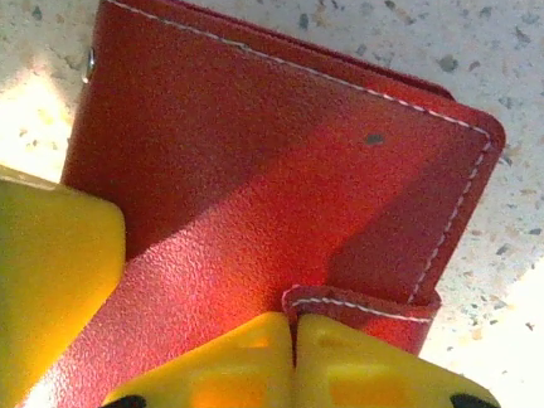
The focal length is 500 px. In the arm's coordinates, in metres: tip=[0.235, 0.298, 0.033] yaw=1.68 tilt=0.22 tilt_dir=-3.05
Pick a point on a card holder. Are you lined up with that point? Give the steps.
Card holder: at (263, 156)
Going straight down, the gripper lands at: (295, 284)
Error right in the picture ≈ -0.005 m
Error up in the picture ≈ 0.035 m
Picture right, in the arm's axes = (cos(yaw), sin(yaw)) = (cos(1.68), sin(1.68)) = (-0.109, 0.994)
Picture up, in the arm's axes = (-sin(yaw), cos(yaw)) = (-0.994, -0.109)
Move = error right · picture right + error up · picture up = -0.005 · (-0.109, 0.994) + 0.035 · (-0.994, -0.109) = (-0.034, -0.009) m
Target = tip + move = (0.235, 0.298) + (-0.034, -0.009) = (0.201, 0.289) m
Distance to move = √((-0.034)² + (-0.009)²) = 0.035 m
Lined up (within 0.02 m)? 0.035 ≥ 0.02, so no
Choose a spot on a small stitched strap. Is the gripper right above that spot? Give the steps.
Small stitched strap: at (369, 310)
Going straight down, the gripper lands at: (295, 284)
Error right in the picture ≈ 0.014 m
Error up in the picture ≈ 0.006 m (as if seen from straight overhead; perspective puts the point's pixel below the landing spot)
Picture right, in the arm's axes = (cos(yaw), sin(yaw)) = (cos(1.68), sin(1.68)) = (-0.109, 0.994)
Picture up, in the arm's axes = (-sin(yaw), cos(yaw)) = (-0.994, -0.109)
Move = error right · picture right + error up · picture up = 0.014 · (-0.109, 0.994) + 0.006 · (-0.994, -0.109) = (-0.007, 0.013) m
Target = tip + move = (0.235, 0.298) + (-0.007, 0.013) = (0.228, 0.311) m
Distance to move = √((-0.007)² + 0.013²) = 0.015 m
Lined up (within 0.02 m)? 0.015 < 0.02, so yes
